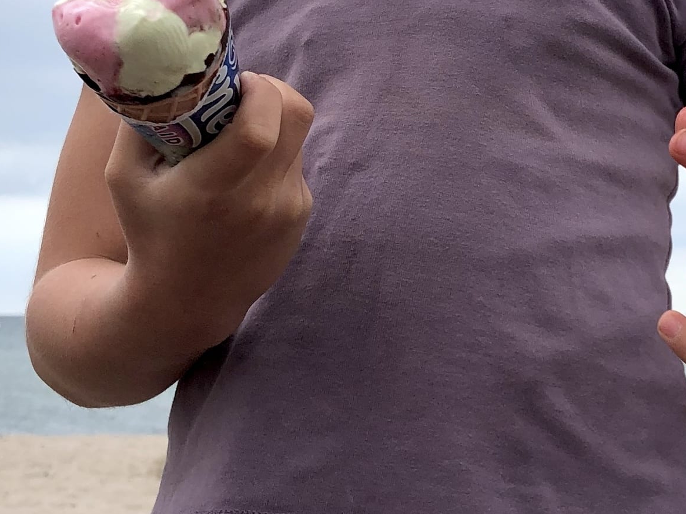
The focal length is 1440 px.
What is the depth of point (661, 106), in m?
0.72
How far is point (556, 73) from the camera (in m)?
0.69
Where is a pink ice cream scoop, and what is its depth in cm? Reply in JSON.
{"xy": [141, 12], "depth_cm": 48.2}
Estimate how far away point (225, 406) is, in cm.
65.2
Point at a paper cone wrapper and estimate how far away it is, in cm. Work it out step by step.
Location: (186, 107)
Endpoints: (136, 130), (238, 81)
Apparent span = √((238 - 136)² + (130 - 81)²) = 113 px
Physical span ≈ 4.0 cm
Depth = focal length × physical span / apparent span = 1440 × 4.0 / 113 = 51.0 cm
